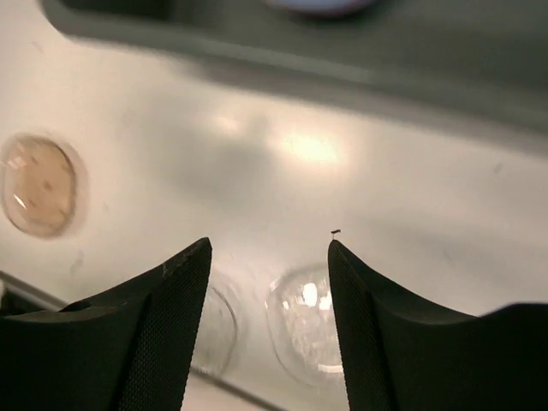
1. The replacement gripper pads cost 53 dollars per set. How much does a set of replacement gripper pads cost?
53 dollars
2. So how far away from us is pixel (x=306, y=128) in this picture, in cm?
Somewhere near 37.2 cm.
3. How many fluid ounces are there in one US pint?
16 fluid ounces
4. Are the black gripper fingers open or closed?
Open
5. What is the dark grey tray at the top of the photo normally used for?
It is normally used for holding or carrying things.
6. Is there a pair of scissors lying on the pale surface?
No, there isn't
